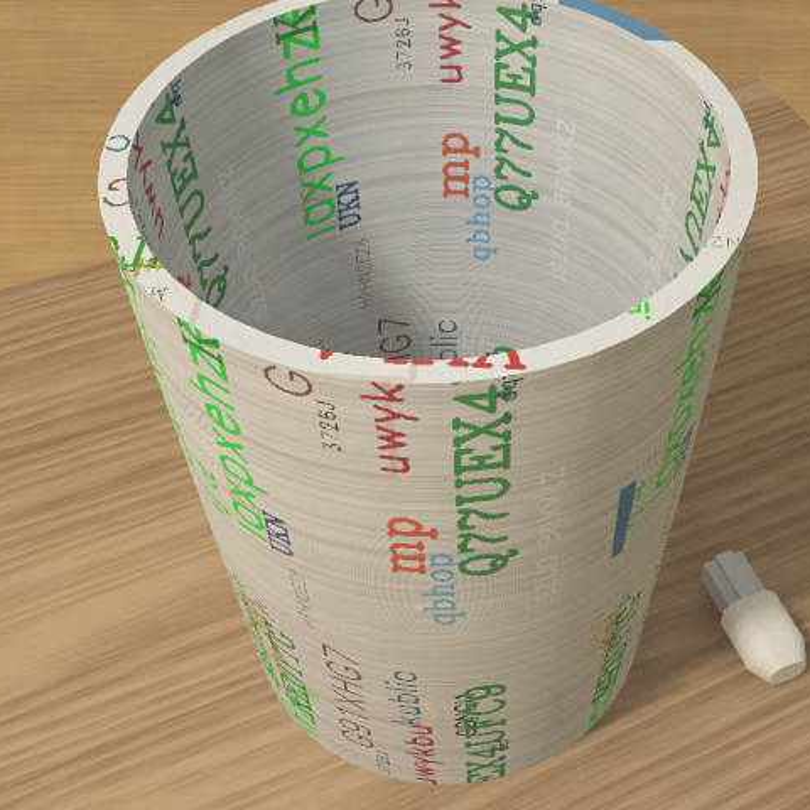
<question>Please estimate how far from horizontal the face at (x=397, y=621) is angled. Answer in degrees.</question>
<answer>87 degrees</answer>
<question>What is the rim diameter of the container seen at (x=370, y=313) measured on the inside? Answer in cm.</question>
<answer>10.9 centimetres</answer>
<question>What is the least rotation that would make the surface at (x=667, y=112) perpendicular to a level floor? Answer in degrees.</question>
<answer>2 degrees</answer>
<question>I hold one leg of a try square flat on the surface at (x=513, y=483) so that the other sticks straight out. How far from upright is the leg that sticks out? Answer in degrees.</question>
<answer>87 degrees</answer>
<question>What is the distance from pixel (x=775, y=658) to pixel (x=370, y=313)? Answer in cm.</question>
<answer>13.5 centimetres</answer>
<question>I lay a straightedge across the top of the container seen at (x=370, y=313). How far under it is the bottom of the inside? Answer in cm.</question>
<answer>14.7 centimetres</answer>
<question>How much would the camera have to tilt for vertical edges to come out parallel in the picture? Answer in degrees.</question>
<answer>48 degrees</answer>
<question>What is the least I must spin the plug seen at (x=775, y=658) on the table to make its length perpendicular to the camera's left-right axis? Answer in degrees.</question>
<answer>16 degrees</answer>
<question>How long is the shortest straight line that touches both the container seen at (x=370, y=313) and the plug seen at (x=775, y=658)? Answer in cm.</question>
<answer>1.7 centimetres</answer>
